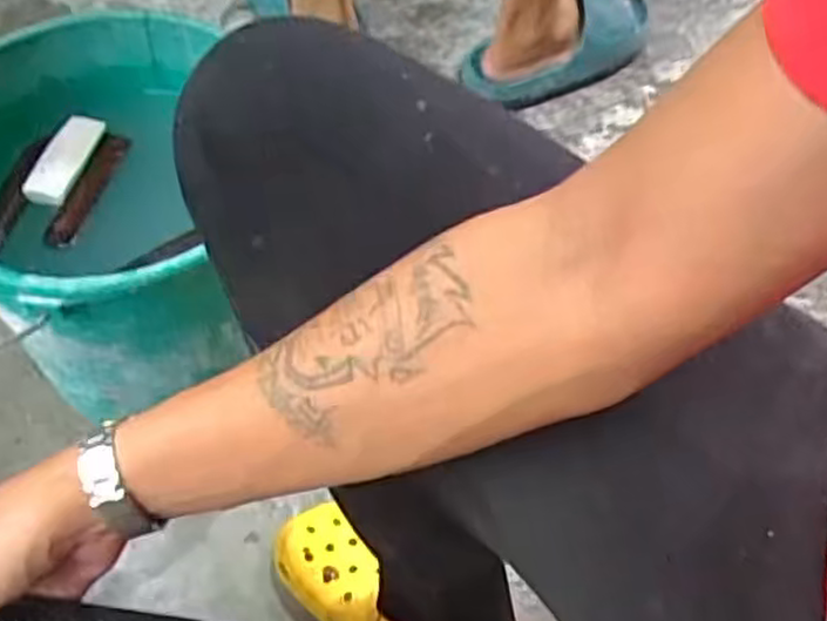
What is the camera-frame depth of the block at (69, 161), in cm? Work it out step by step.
Edge pixels: (89, 117), (36, 204)
True span across the view ≈ 8.2 cm
Span in the image = √((89 - 36)² + (204 - 117)²) = 102 px
Focal length ≈ 840 px
Depth = focal length · true span / span in the image = 840 · 8.2 / 102 = 67.5 cm
